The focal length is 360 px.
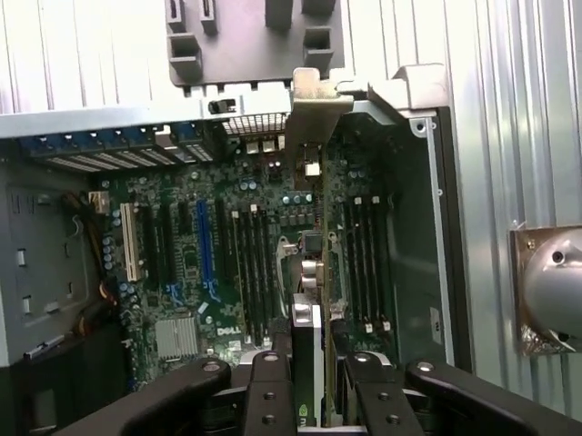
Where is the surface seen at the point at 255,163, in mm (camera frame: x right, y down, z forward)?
(-40, -68, 408)

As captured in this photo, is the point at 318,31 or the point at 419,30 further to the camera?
the point at 419,30

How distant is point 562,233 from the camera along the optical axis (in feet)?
1.435

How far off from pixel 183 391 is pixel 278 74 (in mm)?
404

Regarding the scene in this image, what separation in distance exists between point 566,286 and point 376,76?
32.3 cm

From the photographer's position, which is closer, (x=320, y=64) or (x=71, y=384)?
(x=71, y=384)

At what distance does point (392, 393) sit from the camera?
86 mm

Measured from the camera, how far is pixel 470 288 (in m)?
0.448

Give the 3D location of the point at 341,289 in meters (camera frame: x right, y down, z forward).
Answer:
(0.059, 0.077, 0.414)

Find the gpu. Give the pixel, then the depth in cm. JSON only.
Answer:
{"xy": [308, 336], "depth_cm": 13.2}

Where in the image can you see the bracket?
(316, 101)

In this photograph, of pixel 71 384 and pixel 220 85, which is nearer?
pixel 71 384

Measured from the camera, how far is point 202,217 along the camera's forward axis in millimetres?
401

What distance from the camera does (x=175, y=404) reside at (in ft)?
0.278

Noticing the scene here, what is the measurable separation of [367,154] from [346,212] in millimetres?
71

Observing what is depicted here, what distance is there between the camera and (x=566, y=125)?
17.83 inches

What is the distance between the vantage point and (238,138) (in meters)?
0.382

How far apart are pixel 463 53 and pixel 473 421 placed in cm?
47.4

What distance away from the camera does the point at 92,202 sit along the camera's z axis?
14.35 inches
